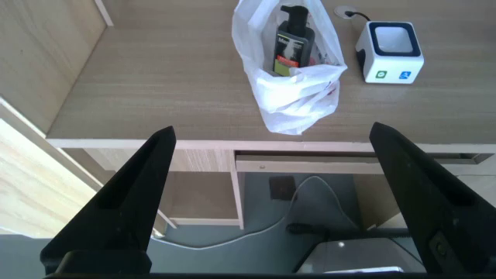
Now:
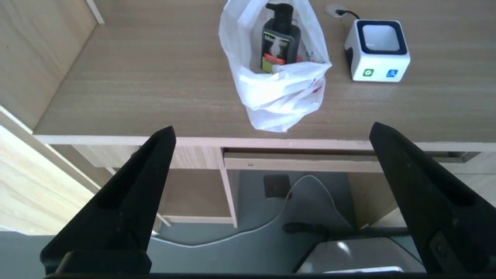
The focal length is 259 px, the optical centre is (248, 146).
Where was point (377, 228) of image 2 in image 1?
[383, 229]
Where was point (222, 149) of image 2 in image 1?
[235, 151]
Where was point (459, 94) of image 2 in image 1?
[473, 96]
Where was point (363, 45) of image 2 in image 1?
[376, 47]
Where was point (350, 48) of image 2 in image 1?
[362, 50]
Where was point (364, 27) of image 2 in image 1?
[376, 29]
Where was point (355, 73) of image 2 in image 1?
[368, 75]
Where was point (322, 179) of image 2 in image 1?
[328, 180]
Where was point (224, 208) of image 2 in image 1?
[231, 210]
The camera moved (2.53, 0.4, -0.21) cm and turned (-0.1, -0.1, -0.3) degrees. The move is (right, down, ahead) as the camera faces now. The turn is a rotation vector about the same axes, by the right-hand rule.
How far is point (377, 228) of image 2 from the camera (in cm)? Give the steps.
Match in image 1: (383, 229)
Lens distortion: small
Corrected for the turn = (383, 229) rotated by (0.1, 0.1, 0.3) degrees = (383, 229)
Shift in x = 383 − 377 = 6 px, too small to triangulate
Depth by eye ≈ 94.9 cm
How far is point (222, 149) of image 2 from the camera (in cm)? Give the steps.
Match in image 1: (235, 151)
Lens distortion: small
Corrected for the turn = (235, 151) rotated by (0.1, 0.1, 0.3) degrees = (235, 150)
Shift in x = 235 − 222 = 13 px
Pixels from centre = 235 − 248 = -13 px
Depth = (focal length × move right − pixels from centre × move ahead) / shift = (259 × 2.53 − (-13) × (-0.21)) / 13 = (655.27 − 2.73) / 13 = 652.54 / 13 = 50.2 cm
